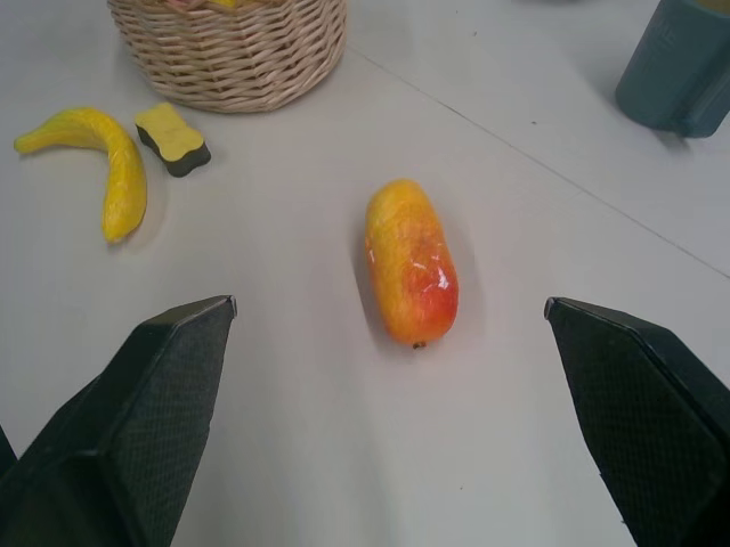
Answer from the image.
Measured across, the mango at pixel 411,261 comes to 5.0 centimeters.
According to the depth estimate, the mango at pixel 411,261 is 26.1 centimeters from the camera.
